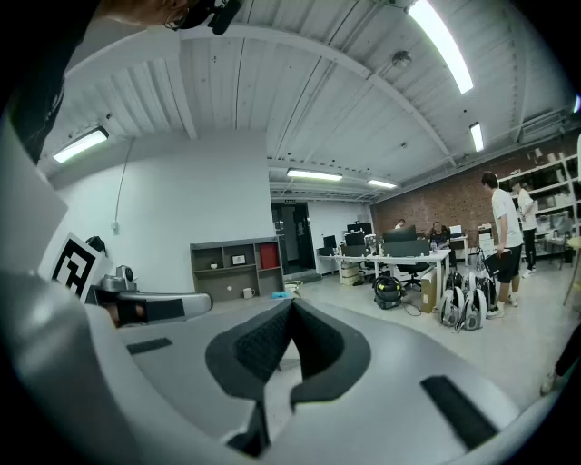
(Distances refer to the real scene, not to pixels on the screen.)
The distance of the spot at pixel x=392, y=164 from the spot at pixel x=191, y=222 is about 439 centimeters.
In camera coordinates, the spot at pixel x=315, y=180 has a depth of 363 centimeters.
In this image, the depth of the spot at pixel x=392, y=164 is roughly 294 centimeters.
